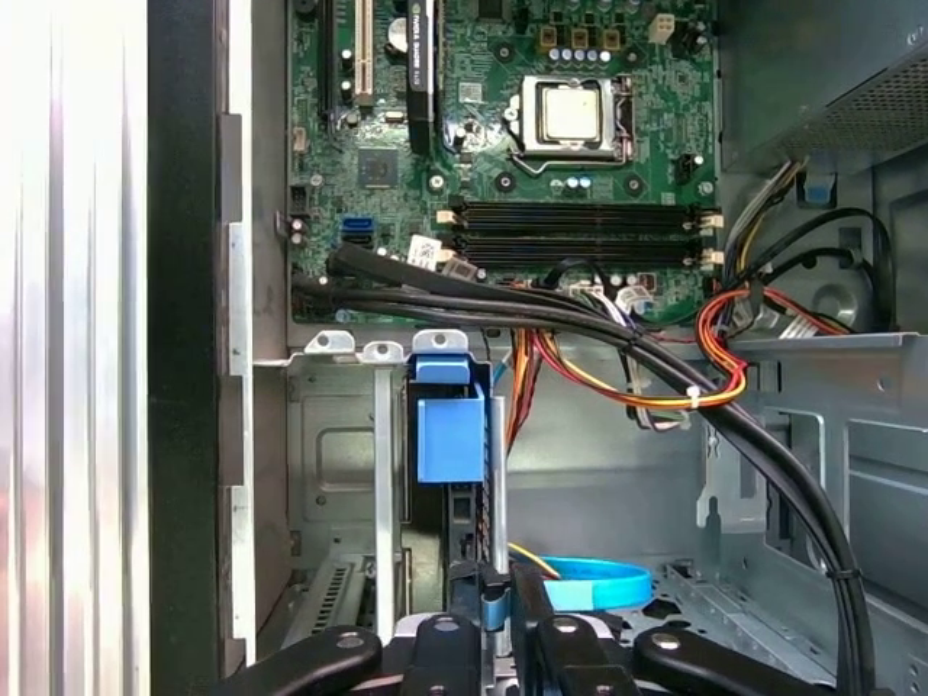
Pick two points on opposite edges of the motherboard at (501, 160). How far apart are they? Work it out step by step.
Real size ≈ 24.4 cm
Endpoints: (289, 160), (714, 160)
Size in pixels = 714 - 289 = 425 px
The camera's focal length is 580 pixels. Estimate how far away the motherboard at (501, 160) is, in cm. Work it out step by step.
Distance from the camera = focal length · real size / size in pixels = 580 · 24.4 / 425 = 33.3 cm
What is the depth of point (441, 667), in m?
0.091
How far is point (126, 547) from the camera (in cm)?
32.0
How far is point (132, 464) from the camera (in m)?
0.320
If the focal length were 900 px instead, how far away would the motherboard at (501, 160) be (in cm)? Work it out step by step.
Distance from the camera = focal length · real size / size in pixels = 900 · 24.4 / 425 = 51.7 cm
